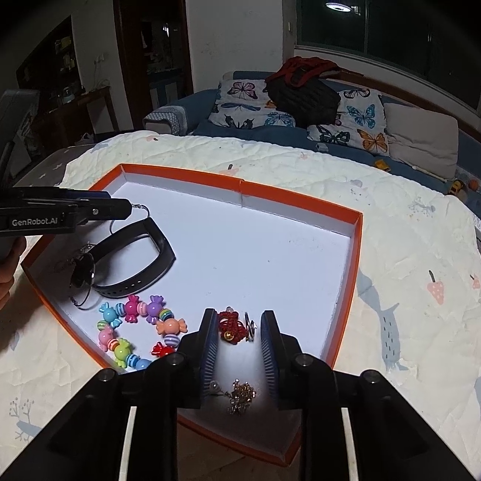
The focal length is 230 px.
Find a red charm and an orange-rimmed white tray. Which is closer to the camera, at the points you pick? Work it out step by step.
Red charm: at (231, 328), depth: about 13.9 cm
Orange-rimmed white tray: at (254, 248), depth: about 19.1 cm
Depths: 13.9 < 19.1
Closer: red charm
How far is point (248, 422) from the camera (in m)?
0.107
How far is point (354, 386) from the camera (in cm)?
6.4
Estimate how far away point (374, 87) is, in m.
1.166
